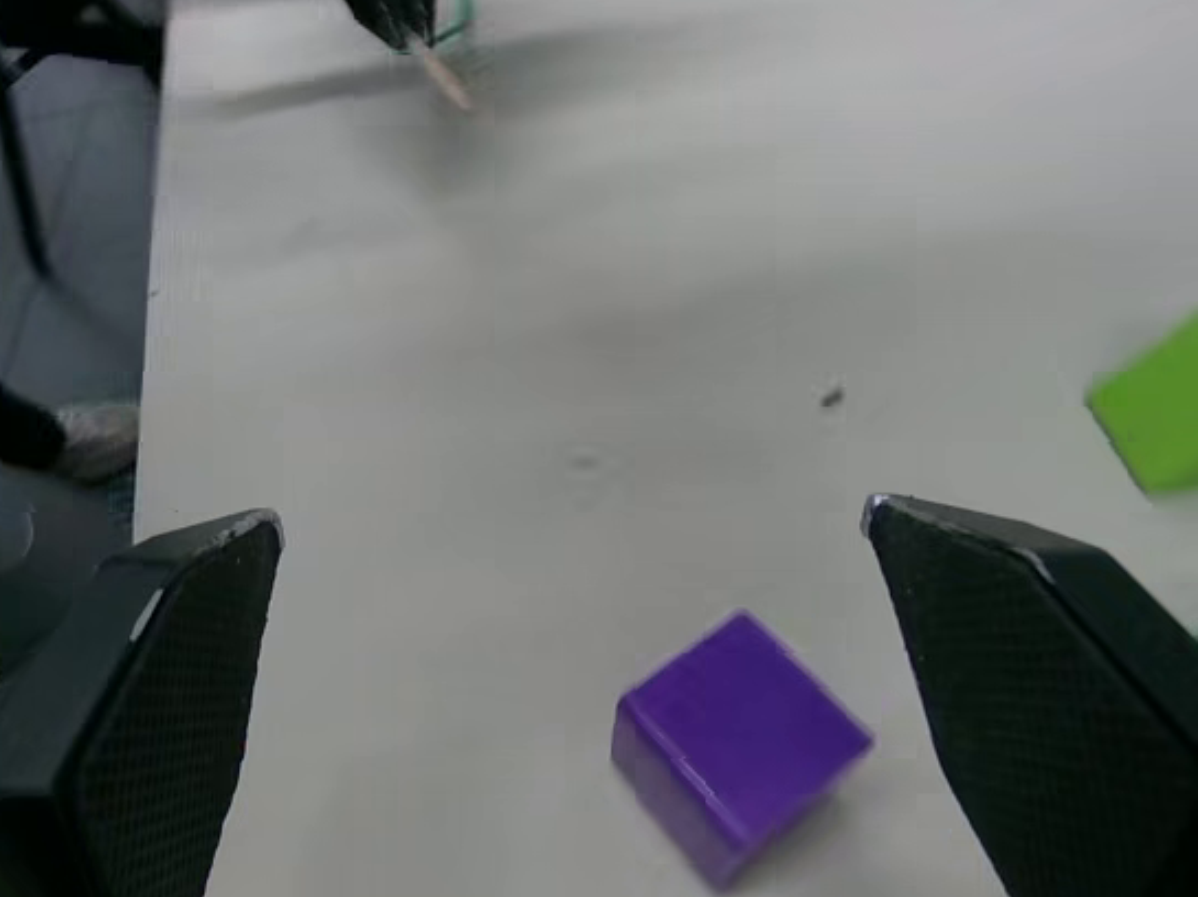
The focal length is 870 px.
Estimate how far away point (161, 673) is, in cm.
6.8
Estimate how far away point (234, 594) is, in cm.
8.7
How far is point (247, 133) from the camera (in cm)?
29.2
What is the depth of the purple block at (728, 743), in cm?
12.5
